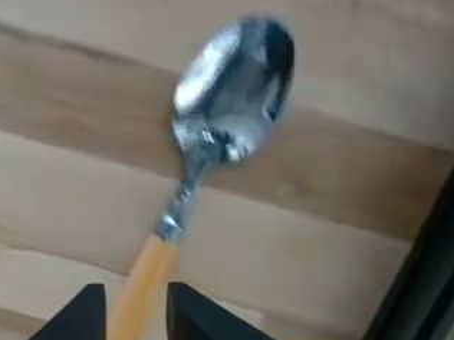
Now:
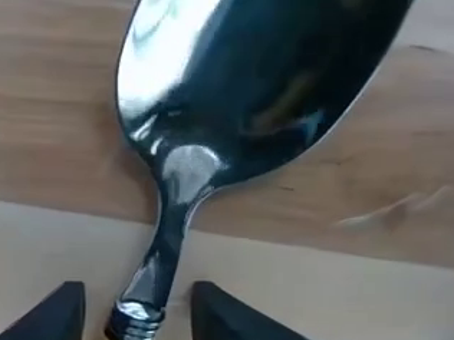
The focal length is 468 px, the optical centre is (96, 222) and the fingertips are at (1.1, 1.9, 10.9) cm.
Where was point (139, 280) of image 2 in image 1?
[172, 204]
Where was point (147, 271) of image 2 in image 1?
[178, 203]
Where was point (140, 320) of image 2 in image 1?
[171, 223]
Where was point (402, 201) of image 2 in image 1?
[306, 183]
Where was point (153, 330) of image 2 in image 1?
[177, 230]
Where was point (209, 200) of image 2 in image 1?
[209, 171]
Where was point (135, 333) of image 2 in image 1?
[169, 230]
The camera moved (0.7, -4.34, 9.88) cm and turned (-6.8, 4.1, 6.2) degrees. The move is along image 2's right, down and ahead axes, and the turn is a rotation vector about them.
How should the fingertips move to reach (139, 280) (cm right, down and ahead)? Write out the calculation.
In image 1: (172, 204)
Lens distortion: small
Corrected for the turn = (172, 204) rotated by (6.8, -4.1, -6.2) degrees = (133, 142)
Shift in y = 142 - 280 = -138 px
Pixels from centre = 142 - 222 = -80 px
Depth = (focal length * move down - pixels from centre * move ahead) / shift = (468 * (-4.34) - (-80) * 9.88) / (-138) = (-2031.12 - (-790.4)) / (-138) = -1240.72 / (-138) = 9.0 cm
Right of the camera = (x - centre x) * depth / focal length = (139 - 96) * 9.0 / 468 = 0.8 cm
Down from the camera = (y - centre y) * depth / focal length = (280 - 222) * 9.0 / 468 = 1.1 cm
Offset = (right, down, depth) - fingertips = (0.8, 1.1, 9.0) - (1.1, 1.9, 10.9) = (-0.3, -0.8, -1.9) cm
Is that point where the fingertips would close? maybe
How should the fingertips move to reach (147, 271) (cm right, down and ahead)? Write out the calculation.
In image 1: (178, 203)
Lens distortion: small
Corrected for the turn = (178, 203) rotated by (6.8, -4.1, -6.2) degrees = (139, 140)
Shift in y = 140 - 271 = -131 px
Pixels from centre = 140 - 222 = -82 px
Depth = (focal length * move down - pixels from centre * move ahead) / shift = (468 * (-4.34) - (-82) * 9.88) / (-131) = (-2031.12 - (-810.16)) / (-131) = -1220.96 / (-131) = 9.3 cm
Right of the camera = (x - centre x) * depth / focal length = (147 - 96) * 9.3 / 468 = 1.0 cm
Down from the camera = (y - centre y) * depth / focal length = (271 - 222) * 9.3 / 468 = 1.0 cm
Offset = (right, down, depth) - fingertips = (1.0, 1.0, 9.3) - (1.1, 1.9, 10.9) = (-0.1, -0.9, -1.6) cm
Is that point where the fingertips would close? maybe
